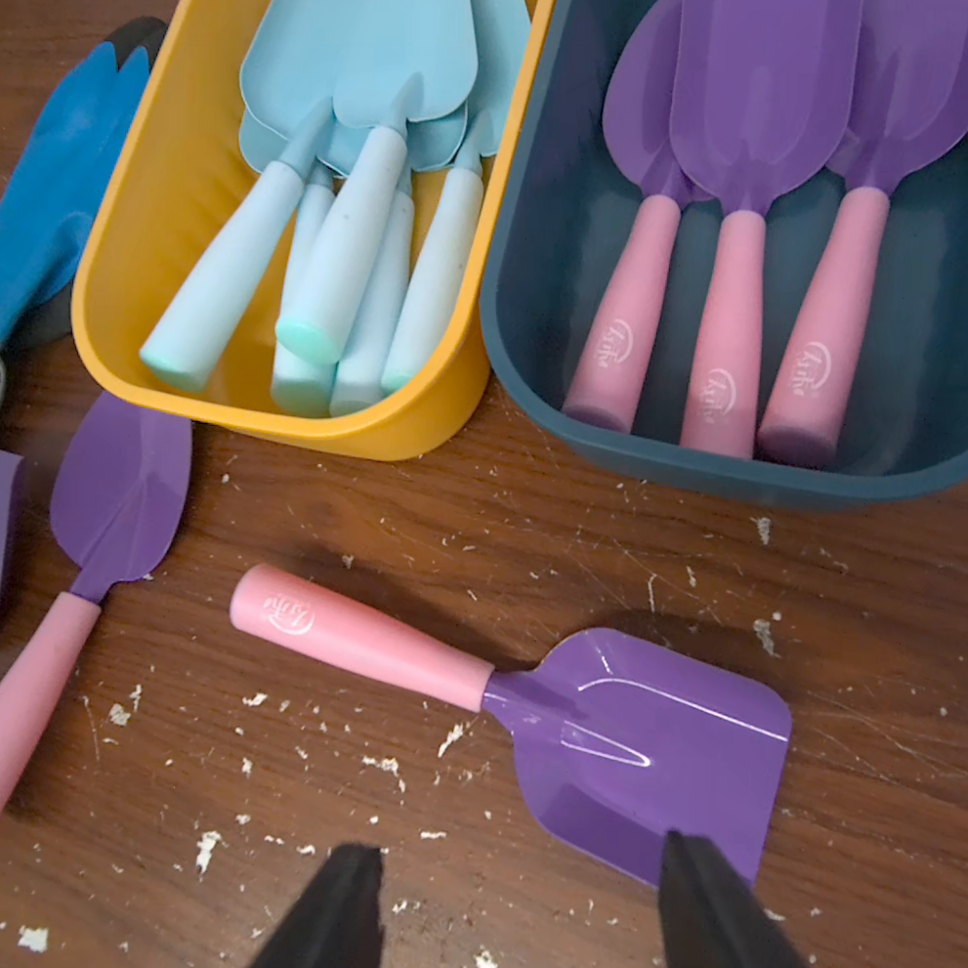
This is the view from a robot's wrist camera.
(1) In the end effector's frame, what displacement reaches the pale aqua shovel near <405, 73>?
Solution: 4.4 cm to the left, 11.8 cm up, 27.5 cm forward
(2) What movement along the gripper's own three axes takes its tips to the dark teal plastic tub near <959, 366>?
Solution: 16.0 cm to the right, 2.6 cm up, 16.7 cm forward
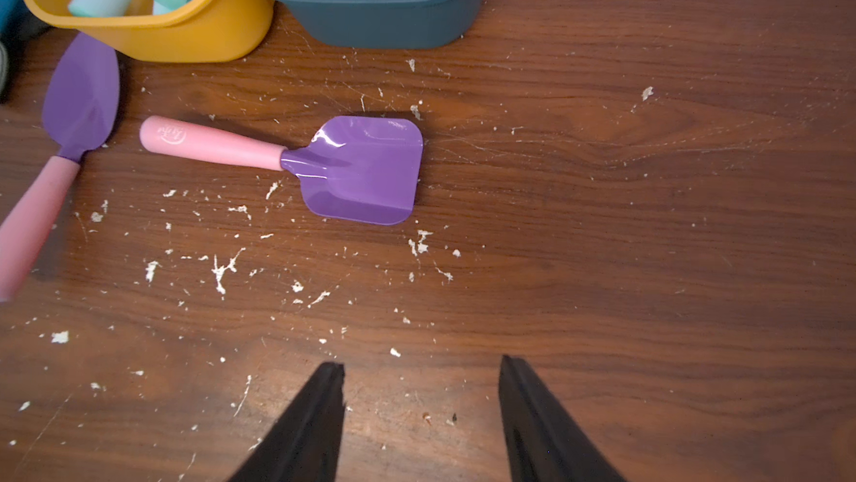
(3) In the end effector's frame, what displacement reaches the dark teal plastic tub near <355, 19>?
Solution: 3.7 cm to the left, 8.8 cm up, 17.0 cm forward
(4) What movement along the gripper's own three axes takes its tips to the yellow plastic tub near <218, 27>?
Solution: 13.6 cm to the left, 8.3 cm up, 18.8 cm forward
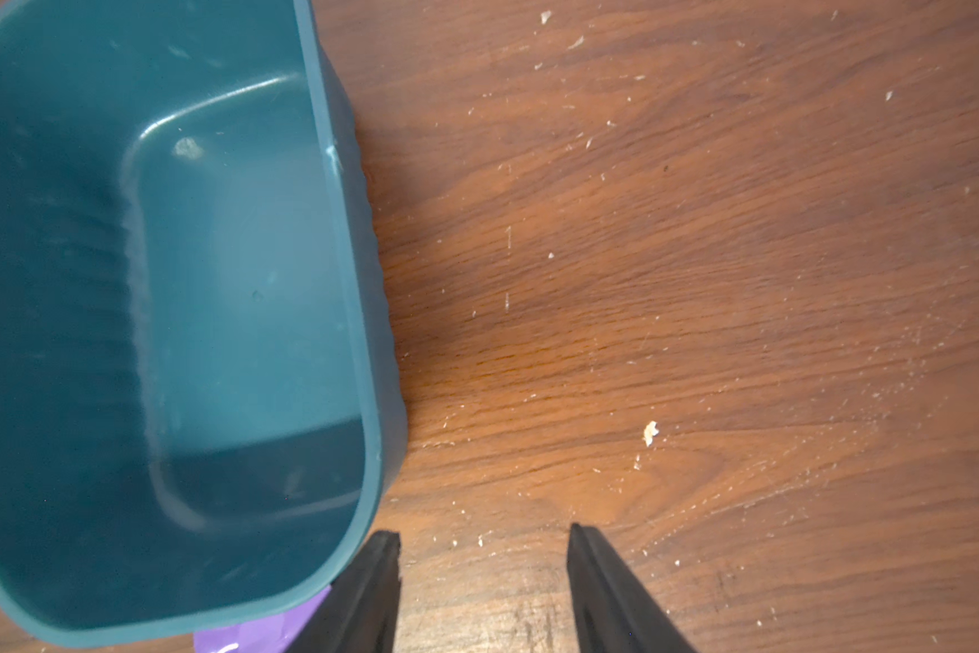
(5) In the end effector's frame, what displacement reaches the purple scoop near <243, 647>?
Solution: 10.7 cm to the left, 11.3 cm down, 3.4 cm forward
